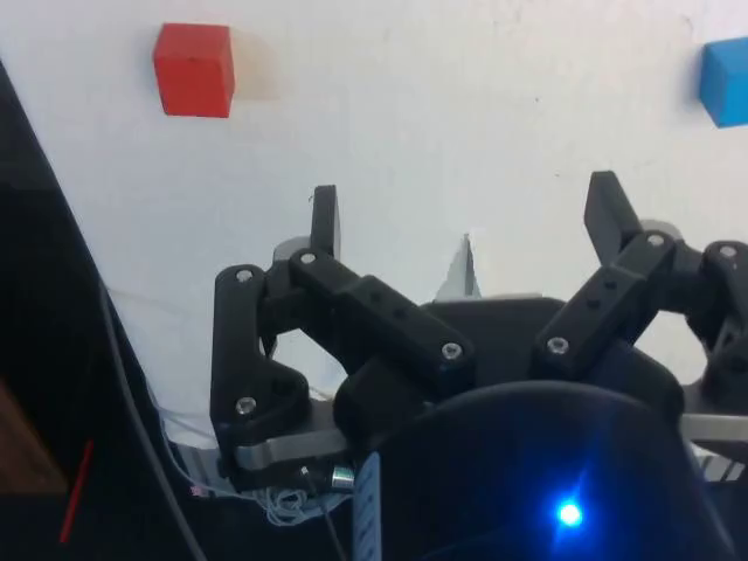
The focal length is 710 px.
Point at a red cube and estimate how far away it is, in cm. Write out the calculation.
Pixel: (193, 61)
Endpoints: (192, 114), (196, 25)
Apparent size = √((196 − 192)² + (114 − 25)²) = 89 px
True size ≈ 6.6 cm
Distance = focal length × true size / apparent size = 710 × 6.6 / 89 = 52.7 cm
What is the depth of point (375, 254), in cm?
71.9
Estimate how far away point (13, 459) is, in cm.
104.9
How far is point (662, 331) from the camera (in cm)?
81.0
